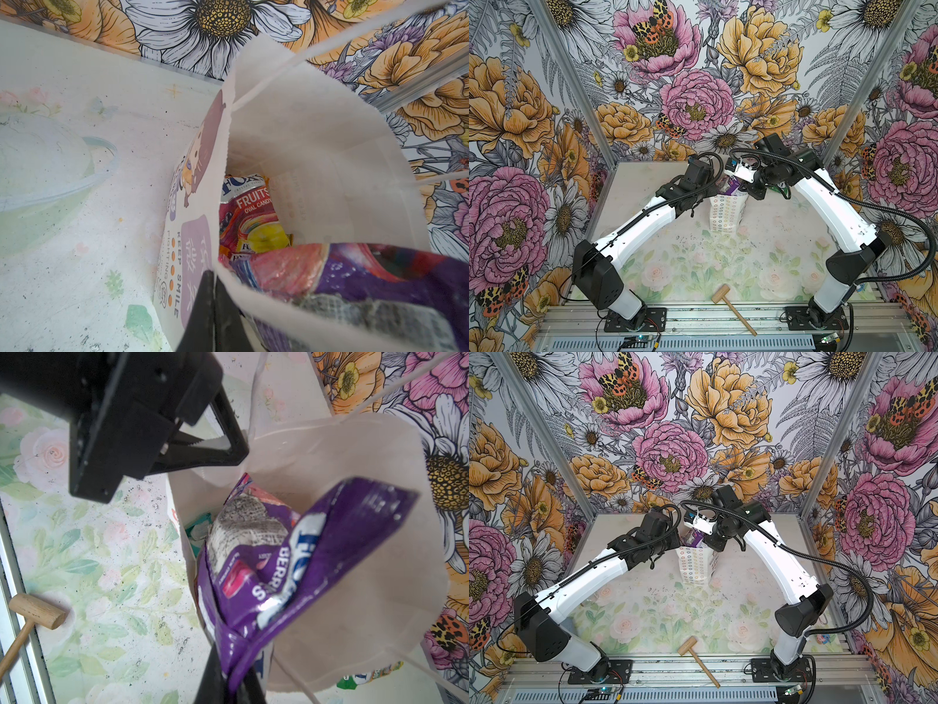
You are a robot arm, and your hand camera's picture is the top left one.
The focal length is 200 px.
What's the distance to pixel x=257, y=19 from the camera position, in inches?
15 inches
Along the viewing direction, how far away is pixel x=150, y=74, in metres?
0.40 metres
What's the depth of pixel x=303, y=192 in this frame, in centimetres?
27 centimetres
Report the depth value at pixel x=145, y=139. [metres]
0.35 metres
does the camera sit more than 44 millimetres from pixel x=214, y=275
Yes
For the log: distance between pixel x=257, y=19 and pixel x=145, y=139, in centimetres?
31 centimetres
